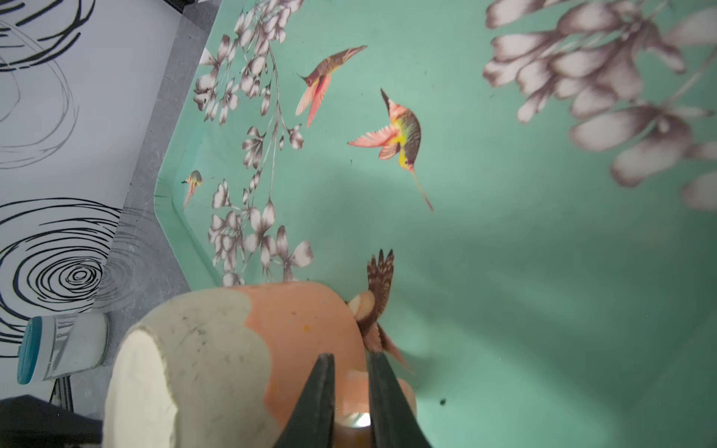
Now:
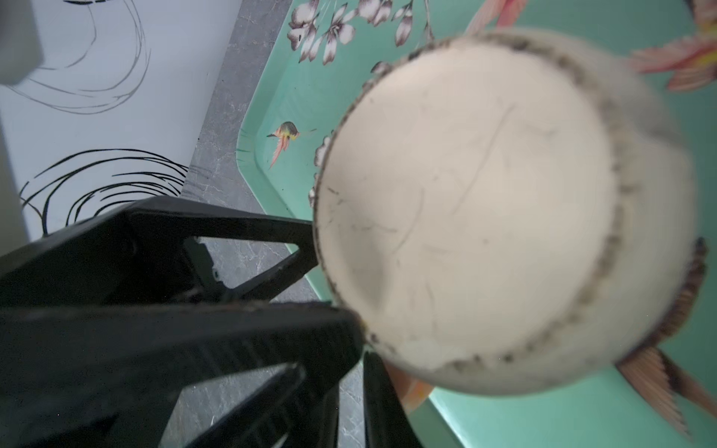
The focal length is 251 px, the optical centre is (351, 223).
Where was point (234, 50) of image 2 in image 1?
[160, 105]
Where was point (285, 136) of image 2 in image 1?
[193, 182]
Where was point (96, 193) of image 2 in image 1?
[21, 243]
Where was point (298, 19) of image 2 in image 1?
[202, 87]
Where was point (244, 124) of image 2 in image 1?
[161, 173]
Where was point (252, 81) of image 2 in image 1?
[173, 134]
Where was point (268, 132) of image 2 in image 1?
[182, 179]
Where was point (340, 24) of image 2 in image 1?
[230, 93]
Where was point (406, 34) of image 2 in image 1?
[267, 108]
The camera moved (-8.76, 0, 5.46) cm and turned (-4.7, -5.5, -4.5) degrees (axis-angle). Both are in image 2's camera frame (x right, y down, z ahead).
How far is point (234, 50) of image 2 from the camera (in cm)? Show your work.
Same point in image 1: (160, 105)
Lens distortion: small, but non-square pixels can throw off triangulation
Estimated depth ≈ 38.6 cm
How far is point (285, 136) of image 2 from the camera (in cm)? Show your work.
Same point in image 1: (193, 182)
Lens distortion: small
With the camera's turn undone = (193, 182) rotated by (4.7, 5.5, 4.5) degrees = (227, 152)
Disparity in x = 227 - 285 = -58 px
Pixels from centre = 227 - 351 = -124 px
Depth = (focal length * move right - pixels from centre * move ahead) / disparity = (251 * (-8.76) - (-124) * 5.46) / (-58) = (-2198.76 - (-677.04)) / (-58) = -1521.72 / (-58) = 26.2 cm
